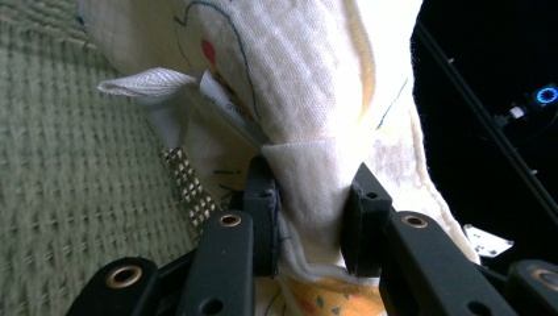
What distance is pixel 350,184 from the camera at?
8.8 centimetres

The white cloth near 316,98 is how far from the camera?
8.4 centimetres

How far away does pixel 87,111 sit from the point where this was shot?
26.8 centimetres

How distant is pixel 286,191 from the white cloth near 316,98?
3.0 centimetres

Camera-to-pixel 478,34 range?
115.6 centimetres

